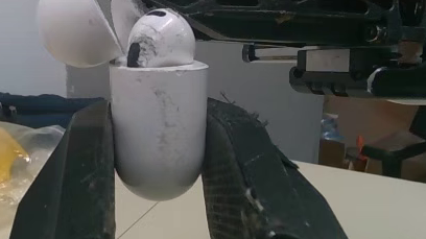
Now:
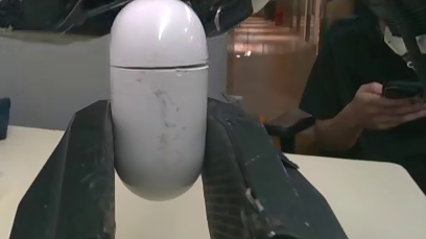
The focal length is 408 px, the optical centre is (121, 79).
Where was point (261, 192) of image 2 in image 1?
on the gripper
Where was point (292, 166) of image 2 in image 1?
on the gripper
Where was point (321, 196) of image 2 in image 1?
on the gripper
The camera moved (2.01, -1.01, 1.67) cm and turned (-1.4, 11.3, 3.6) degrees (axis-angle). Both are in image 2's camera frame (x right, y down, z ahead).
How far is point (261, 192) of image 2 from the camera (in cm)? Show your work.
In image 1: it moves with the camera, so can't triangulate
Depth by eye: about 6.3 cm
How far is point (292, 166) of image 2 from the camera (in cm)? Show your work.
In image 1: it moves with the camera, so can't triangulate
Depth by eye: about 7.0 cm
